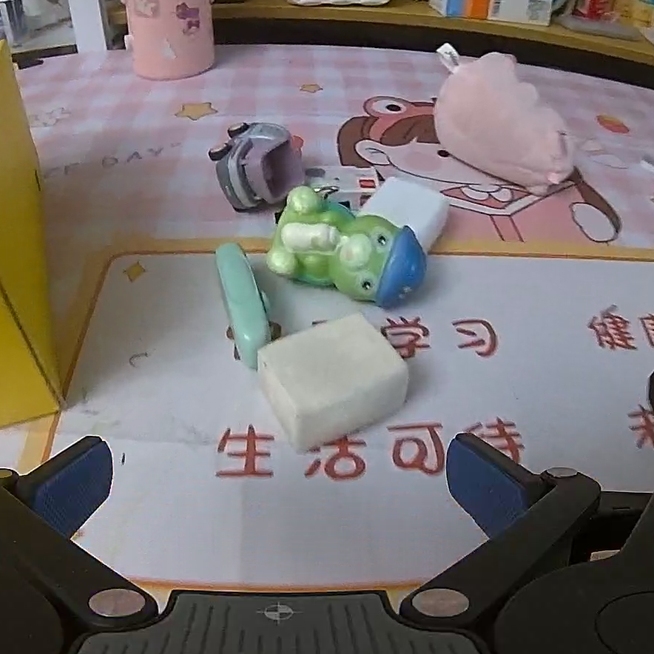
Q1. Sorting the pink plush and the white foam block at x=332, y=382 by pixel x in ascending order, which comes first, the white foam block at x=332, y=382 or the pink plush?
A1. The white foam block

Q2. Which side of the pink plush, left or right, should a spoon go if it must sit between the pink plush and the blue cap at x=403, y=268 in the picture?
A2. Left

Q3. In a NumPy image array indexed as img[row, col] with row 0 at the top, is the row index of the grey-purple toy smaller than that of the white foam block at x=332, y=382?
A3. Yes

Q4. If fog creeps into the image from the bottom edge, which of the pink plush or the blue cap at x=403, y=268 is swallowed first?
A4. The blue cap

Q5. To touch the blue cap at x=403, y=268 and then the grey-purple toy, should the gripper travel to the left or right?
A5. Left

